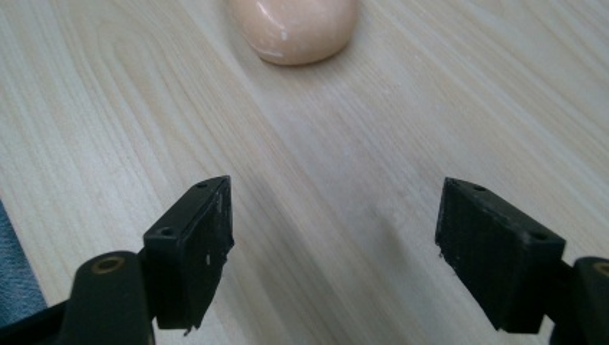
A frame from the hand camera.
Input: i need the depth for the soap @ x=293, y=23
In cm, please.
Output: 13.0 centimeters
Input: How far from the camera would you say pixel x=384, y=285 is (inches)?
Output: 4.7 inches
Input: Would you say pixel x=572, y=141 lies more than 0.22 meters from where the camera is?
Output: no
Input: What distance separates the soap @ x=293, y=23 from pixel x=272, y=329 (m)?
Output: 0.122 meters
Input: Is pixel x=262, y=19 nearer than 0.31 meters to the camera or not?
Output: yes
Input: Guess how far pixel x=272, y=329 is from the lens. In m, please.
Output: 0.115 meters
